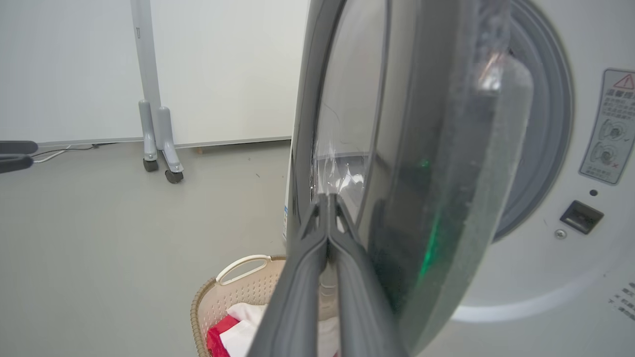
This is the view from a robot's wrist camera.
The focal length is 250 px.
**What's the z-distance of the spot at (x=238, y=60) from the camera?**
Close to 39.3 inches.

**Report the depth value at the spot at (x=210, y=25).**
About 36.1 inches.

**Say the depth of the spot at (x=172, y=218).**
Roughly 29.5 inches.

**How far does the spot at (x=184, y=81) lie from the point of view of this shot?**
Close to 37.7 inches.

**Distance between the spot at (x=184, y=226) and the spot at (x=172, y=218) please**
I get 2.4 inches.

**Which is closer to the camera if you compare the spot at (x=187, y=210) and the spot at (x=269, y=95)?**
The spot at (x=187, y=210) is closest.

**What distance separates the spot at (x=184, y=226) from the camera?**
Maybe 28.5 inches.

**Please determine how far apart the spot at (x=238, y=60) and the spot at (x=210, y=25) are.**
5.5 inches

